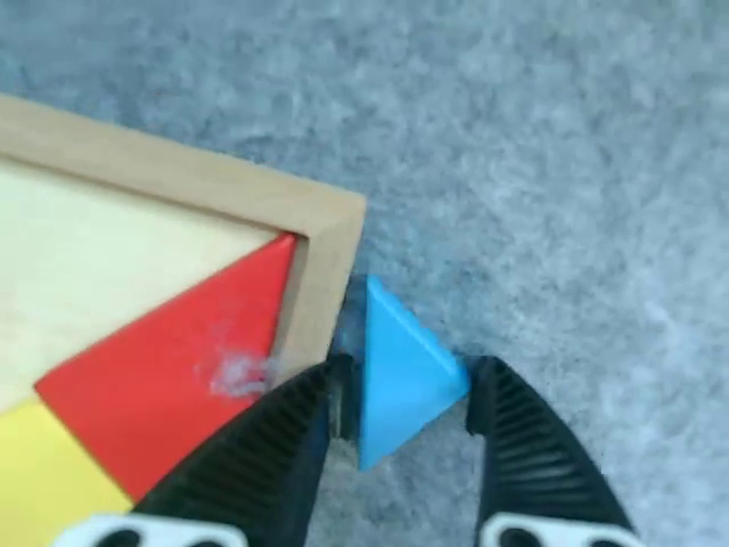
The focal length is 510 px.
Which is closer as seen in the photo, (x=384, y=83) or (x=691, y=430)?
(x=384, y=83)

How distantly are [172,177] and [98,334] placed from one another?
43 mm

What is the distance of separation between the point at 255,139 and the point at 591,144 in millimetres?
67

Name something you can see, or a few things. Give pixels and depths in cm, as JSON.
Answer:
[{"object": "cyan triangle", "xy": [399, 369], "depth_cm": 10.9}]

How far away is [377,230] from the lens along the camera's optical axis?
0.110m

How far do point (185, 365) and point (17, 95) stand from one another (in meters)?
0.064

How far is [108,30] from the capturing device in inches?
3.87

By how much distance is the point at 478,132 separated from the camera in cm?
10.2

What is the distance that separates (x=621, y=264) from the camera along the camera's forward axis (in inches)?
4.34

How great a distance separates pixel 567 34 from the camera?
0.316 ft

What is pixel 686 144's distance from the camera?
102 mm

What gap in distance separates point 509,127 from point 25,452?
131mm

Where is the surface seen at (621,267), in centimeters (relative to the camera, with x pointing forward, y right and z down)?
(11.1, 5.2, -0.1)

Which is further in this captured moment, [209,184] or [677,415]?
[677,415]

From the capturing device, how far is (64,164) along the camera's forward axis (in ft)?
0.320

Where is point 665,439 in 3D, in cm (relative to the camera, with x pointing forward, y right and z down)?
(12.4, 6.9, 4.0)

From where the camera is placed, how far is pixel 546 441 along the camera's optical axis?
0.091 m
